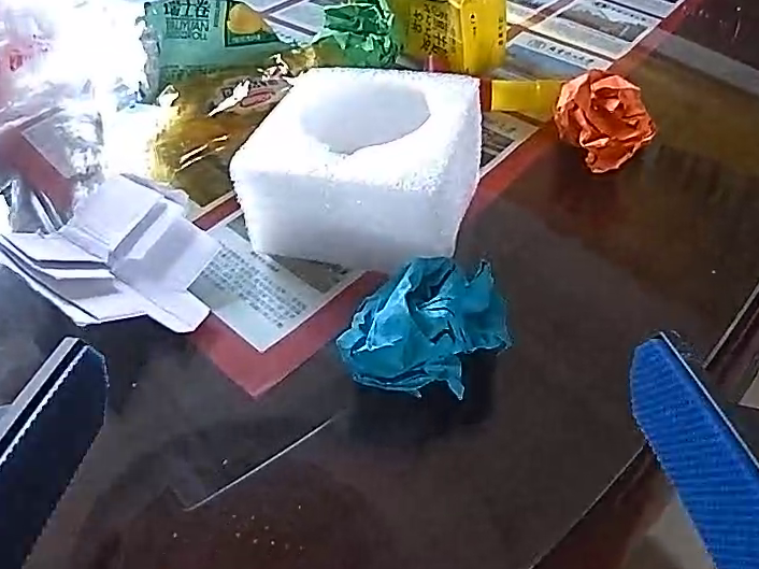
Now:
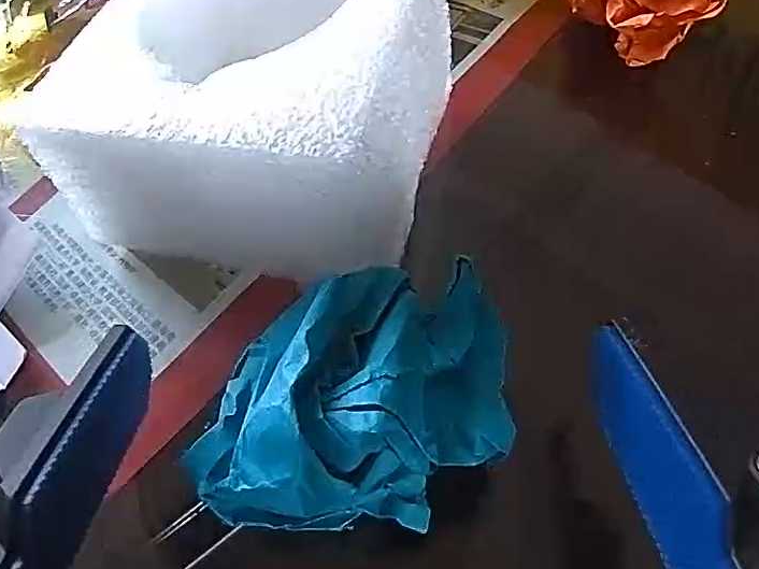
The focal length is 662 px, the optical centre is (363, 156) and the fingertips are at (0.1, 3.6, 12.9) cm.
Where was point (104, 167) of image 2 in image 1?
[287, 197]
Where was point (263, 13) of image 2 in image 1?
[379, 122]
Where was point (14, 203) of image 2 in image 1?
[193, 222]
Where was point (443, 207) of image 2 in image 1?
[468, 247]
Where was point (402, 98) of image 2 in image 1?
[457, 176]
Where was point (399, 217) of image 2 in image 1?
[451, 241]
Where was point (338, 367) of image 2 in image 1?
[423, 295]
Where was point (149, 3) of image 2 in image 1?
[307, 109]
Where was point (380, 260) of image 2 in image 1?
[443, 254]
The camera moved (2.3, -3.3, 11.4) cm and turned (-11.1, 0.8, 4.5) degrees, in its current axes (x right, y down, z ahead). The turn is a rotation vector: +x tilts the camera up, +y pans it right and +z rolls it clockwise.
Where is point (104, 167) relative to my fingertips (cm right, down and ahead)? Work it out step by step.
In image 1: (287, 197)
Lens distortion: small
Corrected for the turn = (287, 197) rotated by (11.1, -0.8, -4.5) degrees = (276, 75)
Parallax in x = 276 - 104 = 172 px
Pixels from centre = 276 - 363 = -87 px
Depth = (focal length * move right - pixels from centre * move ahead) / parallax = (662 * 2.3 - (-87) * 11.4) / 172 = (1522.6 - (-991.8)) / 172 = 2514.4 / 172 = 14.6 cm
Right of the camera ~ -6.0 cm
Down from the camera ~ 0.2 cm
Offset = (right, down, depth) - fingertips = (-6.0, 0.2, 14.6) - (0.1, 3.6, 12.9) = (-6.1, -3.4, 1.7) cm
Between the fingers? no
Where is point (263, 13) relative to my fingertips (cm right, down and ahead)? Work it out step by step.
In image 1: (379, 122)
Lens distortion: small
Corrected for the turn = (379, 122) rotated by (11.1, -0.8, -4.5) degrees = (362, -10)
Parallax in x = 362 - 263 = 99 px
Pixels from centre = 362 - 363 = -1 px
Depth = (focal length * move right - pixels from centre * move ahead) / parallax = (662 * 2.3 - (-1) * 11.4) / 99 = (1522.6 - (-11.4)) / 99 = 1534 / 99 = 15.5 cm
Right of the camera = (x - centre x) * depth / focal length = (263 - 363) * 15.5 / 662 = -2.3 cm
Down from the camera = (y - centre y) * depth / focal length = (13 - 156) * 15.5 / 662 = -3.3 cm
Offset = (right, down, depth) - fingertips = (-2.3, -3.3, 15.5) - (0.1, 3.6, 12.9) = (-2.4, -6.9, 2.6) cm
Between the fingers? no
